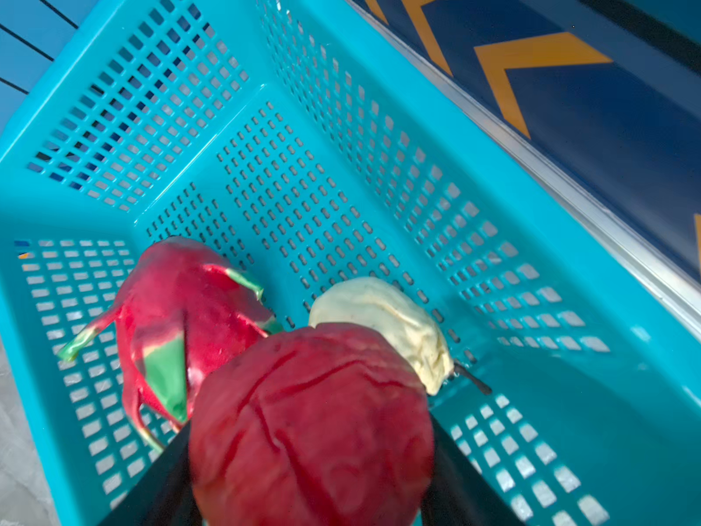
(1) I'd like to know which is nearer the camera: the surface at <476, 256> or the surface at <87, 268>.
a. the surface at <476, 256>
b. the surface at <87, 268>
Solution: a
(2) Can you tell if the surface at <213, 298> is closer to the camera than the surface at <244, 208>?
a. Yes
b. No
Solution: a
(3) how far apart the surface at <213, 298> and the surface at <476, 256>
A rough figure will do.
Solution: 6 inches
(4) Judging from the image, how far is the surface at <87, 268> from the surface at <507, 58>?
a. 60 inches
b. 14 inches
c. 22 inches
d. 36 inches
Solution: b
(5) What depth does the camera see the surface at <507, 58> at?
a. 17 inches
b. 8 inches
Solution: b
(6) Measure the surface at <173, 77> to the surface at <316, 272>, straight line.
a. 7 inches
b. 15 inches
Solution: a
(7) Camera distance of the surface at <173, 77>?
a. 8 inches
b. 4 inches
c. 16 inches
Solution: a
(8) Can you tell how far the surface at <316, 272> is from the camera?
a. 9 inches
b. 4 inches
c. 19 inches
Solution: a
